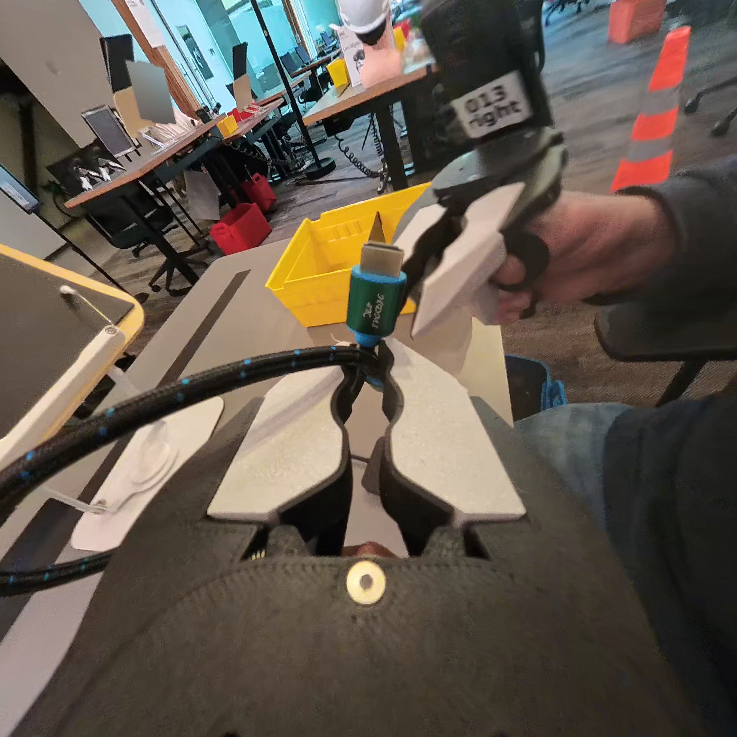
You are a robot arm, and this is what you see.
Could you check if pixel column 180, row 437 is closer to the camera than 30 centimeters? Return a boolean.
False
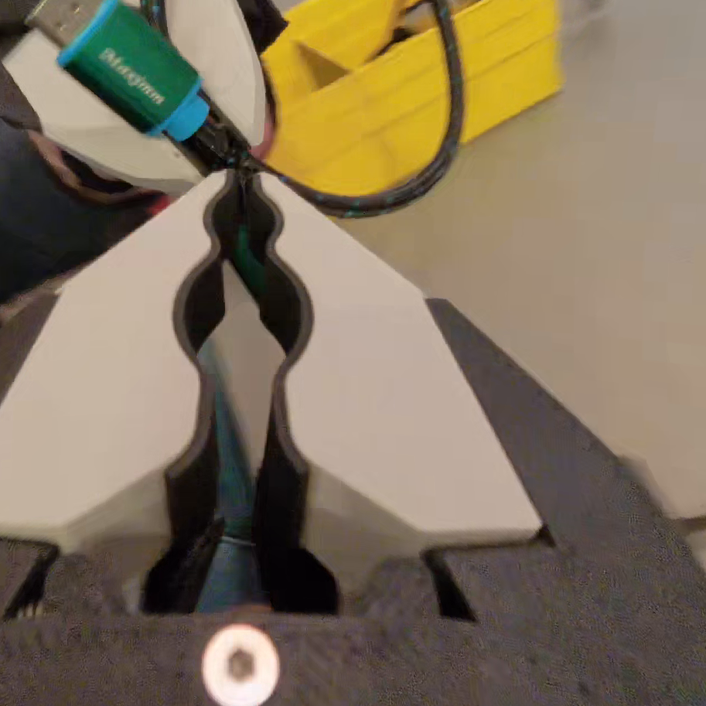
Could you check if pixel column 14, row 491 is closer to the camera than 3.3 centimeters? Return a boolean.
False
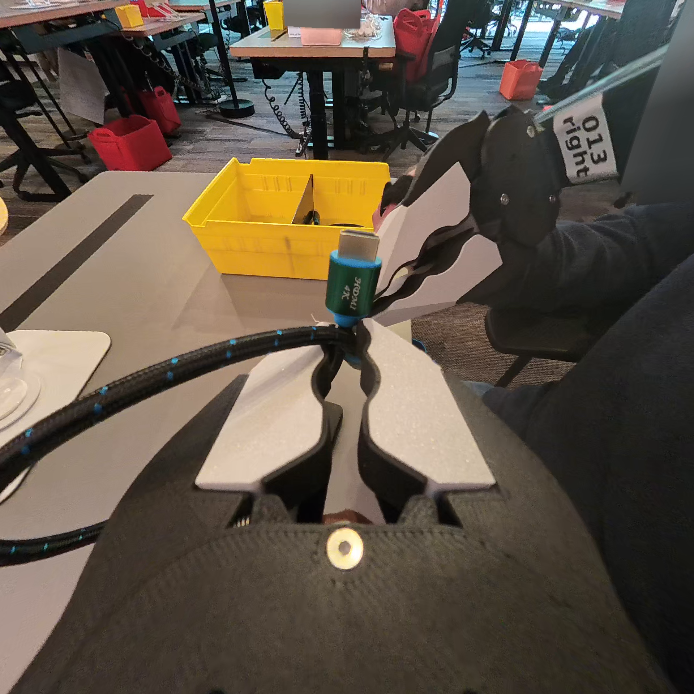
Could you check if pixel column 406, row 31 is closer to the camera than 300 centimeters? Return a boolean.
True
